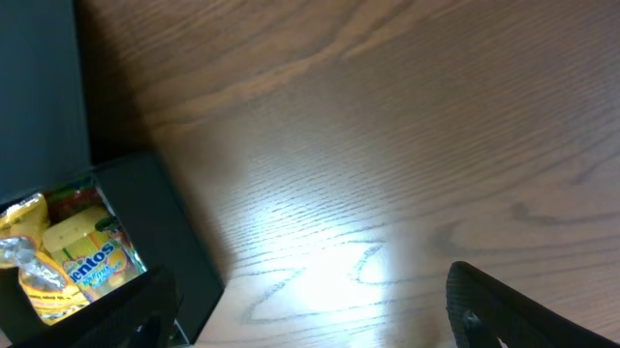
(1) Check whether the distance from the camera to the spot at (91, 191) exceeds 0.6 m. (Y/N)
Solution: N
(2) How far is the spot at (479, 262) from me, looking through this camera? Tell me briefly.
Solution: Looks like 0.310 m.
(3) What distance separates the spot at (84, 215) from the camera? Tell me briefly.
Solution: 0.285 m or so.
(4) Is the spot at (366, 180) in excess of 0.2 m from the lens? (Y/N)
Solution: Y
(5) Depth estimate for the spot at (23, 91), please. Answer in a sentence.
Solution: That's 0.272 m.
